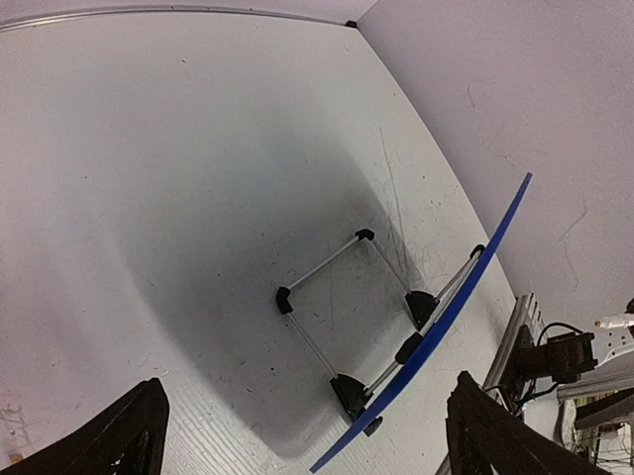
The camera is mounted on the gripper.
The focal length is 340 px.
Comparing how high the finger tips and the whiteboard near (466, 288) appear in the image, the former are lower.
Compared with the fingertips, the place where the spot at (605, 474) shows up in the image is lower.
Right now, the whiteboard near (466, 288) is 93 millimeters from the gripper tips.
